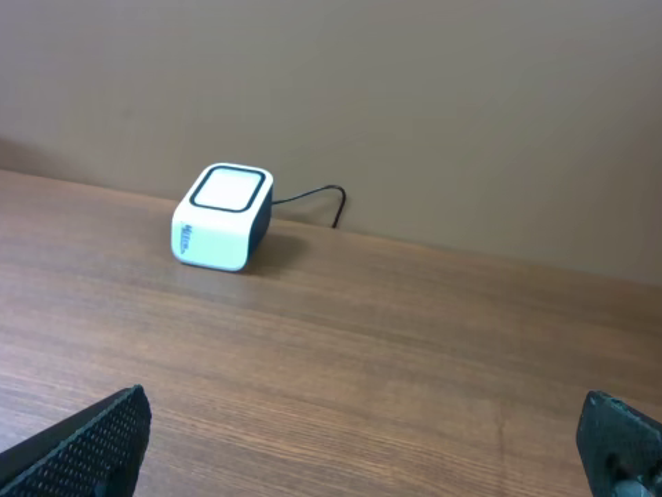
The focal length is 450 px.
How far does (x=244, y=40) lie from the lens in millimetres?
572

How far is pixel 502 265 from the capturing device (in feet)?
1.916

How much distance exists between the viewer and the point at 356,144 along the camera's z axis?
59.1cm

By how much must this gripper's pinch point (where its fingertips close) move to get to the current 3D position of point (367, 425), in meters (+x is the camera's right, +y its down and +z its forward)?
(0.020, 0.096, 0.233)

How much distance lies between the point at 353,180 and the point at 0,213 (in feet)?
1.489

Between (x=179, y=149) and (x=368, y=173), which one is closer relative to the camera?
(x=368, y=173)

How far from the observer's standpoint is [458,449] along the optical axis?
31.3 centimetres

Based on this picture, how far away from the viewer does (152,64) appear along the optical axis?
0.616 metres

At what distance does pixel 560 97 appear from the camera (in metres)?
0.508

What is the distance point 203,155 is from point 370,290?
32.8cm

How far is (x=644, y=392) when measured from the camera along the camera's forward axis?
38.0 cm

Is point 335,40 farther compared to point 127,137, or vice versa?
point 127,137

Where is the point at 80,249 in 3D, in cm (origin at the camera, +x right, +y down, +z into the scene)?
(-28.4, 0.1, 52.9)

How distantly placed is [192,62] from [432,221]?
0.383 metres

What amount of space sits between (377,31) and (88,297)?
428mm

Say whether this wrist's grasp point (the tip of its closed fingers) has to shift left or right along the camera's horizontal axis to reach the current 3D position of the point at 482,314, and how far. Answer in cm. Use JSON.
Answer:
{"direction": "right", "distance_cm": 15.8}

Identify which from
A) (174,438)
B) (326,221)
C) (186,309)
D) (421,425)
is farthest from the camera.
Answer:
(326,221)

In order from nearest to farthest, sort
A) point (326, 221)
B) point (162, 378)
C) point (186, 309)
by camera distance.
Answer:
point (162, 378) < point (186, 309) < point (326, 221)

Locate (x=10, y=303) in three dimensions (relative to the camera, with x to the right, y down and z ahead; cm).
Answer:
(-29.1, 5.0, 42.8)

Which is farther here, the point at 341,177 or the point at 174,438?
the point at 341,177

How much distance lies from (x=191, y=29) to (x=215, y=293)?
13.80 inches

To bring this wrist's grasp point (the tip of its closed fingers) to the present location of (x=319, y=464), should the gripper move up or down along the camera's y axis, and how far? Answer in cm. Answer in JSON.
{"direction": "down", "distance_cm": 10.7}

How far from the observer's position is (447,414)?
1.118ft

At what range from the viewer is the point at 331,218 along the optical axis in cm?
64.6

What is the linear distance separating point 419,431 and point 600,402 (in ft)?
0.863

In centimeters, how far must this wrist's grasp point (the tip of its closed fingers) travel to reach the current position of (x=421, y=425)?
26.3

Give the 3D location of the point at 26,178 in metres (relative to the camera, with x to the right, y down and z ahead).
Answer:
(-0.463, -0.107, 0.714)
